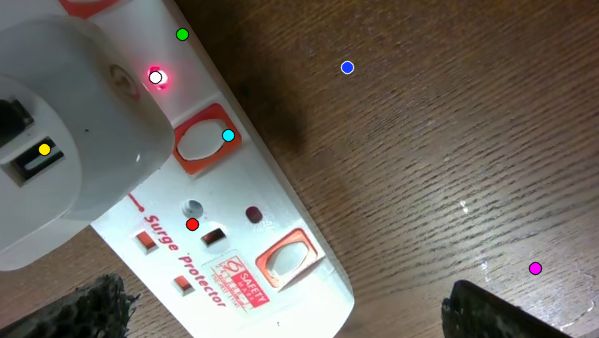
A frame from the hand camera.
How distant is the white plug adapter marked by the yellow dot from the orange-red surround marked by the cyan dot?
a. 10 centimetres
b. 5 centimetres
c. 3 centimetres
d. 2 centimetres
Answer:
b
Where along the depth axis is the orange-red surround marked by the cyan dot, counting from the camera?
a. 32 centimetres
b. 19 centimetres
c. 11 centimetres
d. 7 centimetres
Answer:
c
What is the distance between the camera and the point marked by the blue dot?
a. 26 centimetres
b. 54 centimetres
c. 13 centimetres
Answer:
c
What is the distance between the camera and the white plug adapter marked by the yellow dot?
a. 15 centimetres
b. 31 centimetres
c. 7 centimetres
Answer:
c
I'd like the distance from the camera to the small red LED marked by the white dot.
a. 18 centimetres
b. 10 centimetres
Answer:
b
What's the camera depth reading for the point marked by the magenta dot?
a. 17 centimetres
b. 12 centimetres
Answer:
a
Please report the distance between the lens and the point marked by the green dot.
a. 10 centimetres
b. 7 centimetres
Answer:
a
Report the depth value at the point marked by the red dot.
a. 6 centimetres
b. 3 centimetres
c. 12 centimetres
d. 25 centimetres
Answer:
c
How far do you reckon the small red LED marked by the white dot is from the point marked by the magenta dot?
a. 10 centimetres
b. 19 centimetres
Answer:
b
